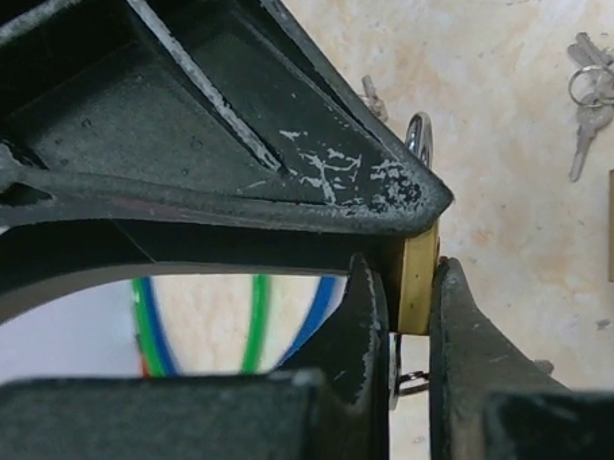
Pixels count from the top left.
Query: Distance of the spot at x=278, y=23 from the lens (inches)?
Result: 4.9 inches.
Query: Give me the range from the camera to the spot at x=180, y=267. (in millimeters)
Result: 161 millimeters.
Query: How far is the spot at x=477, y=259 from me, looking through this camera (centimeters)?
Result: 31.9 centimeters.
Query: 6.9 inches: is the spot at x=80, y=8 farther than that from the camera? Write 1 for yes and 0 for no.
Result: 0
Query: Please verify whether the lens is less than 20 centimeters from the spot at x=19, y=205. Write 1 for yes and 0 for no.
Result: 1
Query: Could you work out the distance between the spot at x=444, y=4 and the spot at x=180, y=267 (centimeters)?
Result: 26.7 centimeters.
